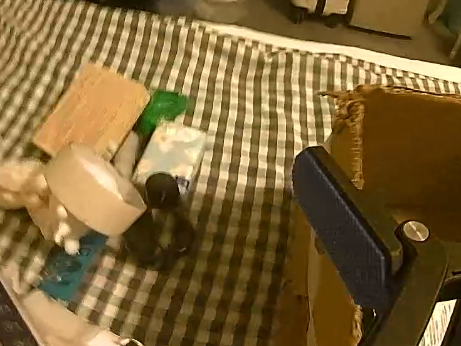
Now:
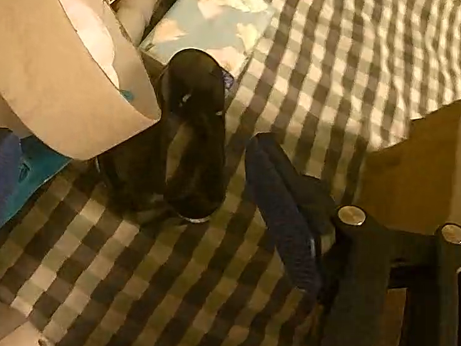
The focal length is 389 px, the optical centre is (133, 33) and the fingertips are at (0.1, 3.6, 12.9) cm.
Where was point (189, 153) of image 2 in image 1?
[174, 228]
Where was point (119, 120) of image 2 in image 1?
[128, 214]
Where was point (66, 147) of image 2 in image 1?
[107, 229]
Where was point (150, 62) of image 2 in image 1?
[138, 185]
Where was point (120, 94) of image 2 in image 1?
[125, 203]
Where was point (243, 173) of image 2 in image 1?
[211, 229]
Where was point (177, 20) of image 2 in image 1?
[149, 158]
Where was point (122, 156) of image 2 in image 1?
[137, 238]
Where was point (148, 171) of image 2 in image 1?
[152, 242]
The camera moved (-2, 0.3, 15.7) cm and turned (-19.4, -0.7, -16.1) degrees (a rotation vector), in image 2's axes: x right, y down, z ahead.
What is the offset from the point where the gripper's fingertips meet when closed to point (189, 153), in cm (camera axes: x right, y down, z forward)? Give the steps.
Same point in image 1: (174, 228)
Lens distortion: too large to triangulate
Depth ≈ 14.5 cm
Right of the camera ≈ 2.2 cm
Down from the camera ≈ 4.7 cm
From the fingertips = (right, down, depth) - fingertips = (2.2, 4.7, 14.5) - (0.1, 3.6, 12.9) = (2.1, 1.1, 1.6) cm
If I closed now, would that point be between the fingertips? maybe
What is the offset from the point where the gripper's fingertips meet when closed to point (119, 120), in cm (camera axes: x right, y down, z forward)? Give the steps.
Same point in image 1: (128, 214)
Lens distortion: too large to triangulate
Depth ≈ 11.6 cm
Right of the camera = (x - centre x) × depth / focal length = (119 - 133) × 11.6 / 389 = -0.4 cm
Down from the camera = (y - centre y) × depth / focal length = (120 - 33) × 11.6 / 389 = 2.6 cm
From the fingertips = (right, down, depth) - fingertips = (-0.4, 2.6, 11.6) - (0.1, 3.6, 12.9) = (-0.5, -1.0, -1.3) cm
If I closed now, would that point be between the fingertips? maybe
